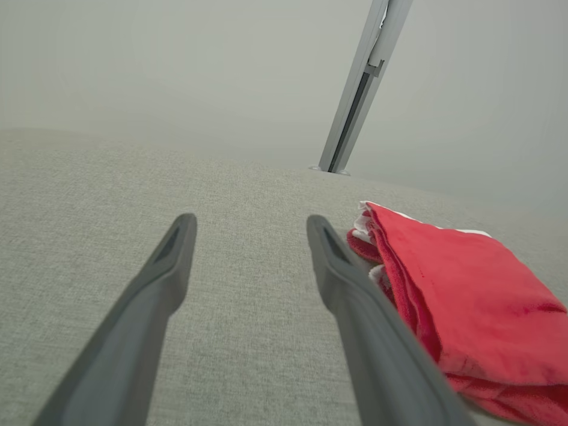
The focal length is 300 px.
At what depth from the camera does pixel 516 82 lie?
64.6 cm

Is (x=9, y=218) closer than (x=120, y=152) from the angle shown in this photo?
Yes

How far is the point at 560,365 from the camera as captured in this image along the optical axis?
0.166 m

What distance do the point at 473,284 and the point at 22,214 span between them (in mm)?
349

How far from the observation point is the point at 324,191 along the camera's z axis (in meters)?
0.370

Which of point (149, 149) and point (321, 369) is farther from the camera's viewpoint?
point (149, 149)

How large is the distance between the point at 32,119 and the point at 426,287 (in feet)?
2.769

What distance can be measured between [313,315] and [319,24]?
56.8 cm

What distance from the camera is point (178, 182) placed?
0.314 meters

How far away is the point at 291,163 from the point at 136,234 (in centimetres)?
53.9

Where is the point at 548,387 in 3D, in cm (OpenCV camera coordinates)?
(15.1, 10.0, 17.3)

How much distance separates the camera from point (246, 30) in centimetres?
55.8

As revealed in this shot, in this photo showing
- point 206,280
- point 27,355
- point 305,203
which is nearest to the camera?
point 27,355

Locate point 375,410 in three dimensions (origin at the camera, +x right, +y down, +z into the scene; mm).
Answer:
(18, 39, 59)

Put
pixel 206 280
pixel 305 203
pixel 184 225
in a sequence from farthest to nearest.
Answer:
1. pixel 305 203
2. pixel 206 280
3. pixel 184 225

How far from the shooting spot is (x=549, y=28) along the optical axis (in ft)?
1.920

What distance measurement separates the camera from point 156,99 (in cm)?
62.0

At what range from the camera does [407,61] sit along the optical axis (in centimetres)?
61.7

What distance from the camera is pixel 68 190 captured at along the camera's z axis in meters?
0.264

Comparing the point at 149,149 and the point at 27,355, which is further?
the point at 149,149

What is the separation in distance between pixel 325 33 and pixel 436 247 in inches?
20.13

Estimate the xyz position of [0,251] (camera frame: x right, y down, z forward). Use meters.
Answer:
(-0.205, 0.029, 0.193)

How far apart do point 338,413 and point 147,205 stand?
222mm
